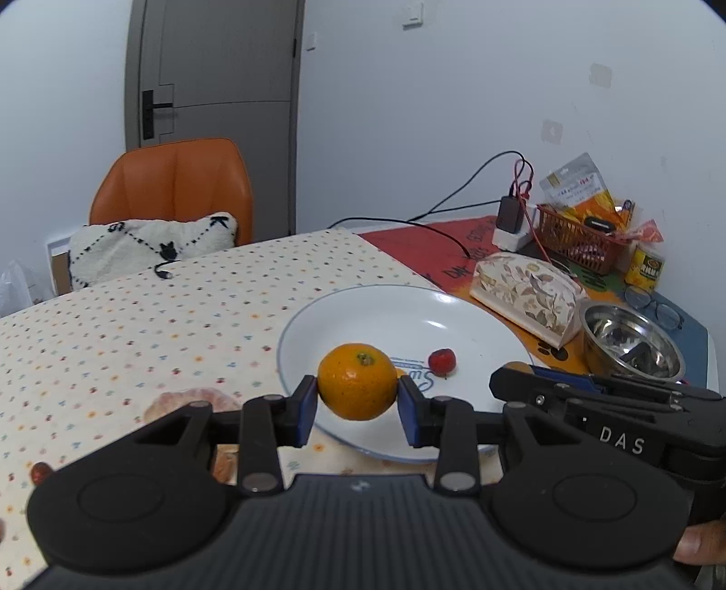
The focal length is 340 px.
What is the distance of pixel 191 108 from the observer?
1261 mm

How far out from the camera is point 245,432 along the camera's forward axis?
8.0 centimetres

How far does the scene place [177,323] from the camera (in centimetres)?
33.3

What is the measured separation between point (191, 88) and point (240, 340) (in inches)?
60.30

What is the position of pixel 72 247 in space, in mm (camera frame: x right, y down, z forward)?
(-736, -144, 622)

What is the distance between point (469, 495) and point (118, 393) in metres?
0.299

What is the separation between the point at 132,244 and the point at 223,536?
840mm

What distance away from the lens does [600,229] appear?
53.8 cm

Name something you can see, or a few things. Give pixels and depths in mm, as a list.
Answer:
- floral tissue box [527,290]: 353 mm
- red basket [581,240]: 563 mm
- orange chair [173,190]: 795 mm
- steel bowl [633,341]: 310 mm
- small red fruit [443,362]: 276 mm
- white plate [363,308]: 333 mm

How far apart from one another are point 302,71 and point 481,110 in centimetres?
113.4

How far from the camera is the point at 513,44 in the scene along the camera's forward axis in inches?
24.39

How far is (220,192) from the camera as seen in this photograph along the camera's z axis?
788 mm

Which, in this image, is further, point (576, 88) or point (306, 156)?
point (306, 156)

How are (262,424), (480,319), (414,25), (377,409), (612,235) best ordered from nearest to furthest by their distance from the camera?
(262,424), (377,409), (480,319), (612,235), (414,25)

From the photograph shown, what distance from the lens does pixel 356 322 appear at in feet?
1.063

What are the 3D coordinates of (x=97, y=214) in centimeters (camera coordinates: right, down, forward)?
(-69.5, -23.4, 67.1)

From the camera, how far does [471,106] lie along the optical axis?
807mm

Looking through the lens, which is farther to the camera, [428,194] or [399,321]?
[428,194]
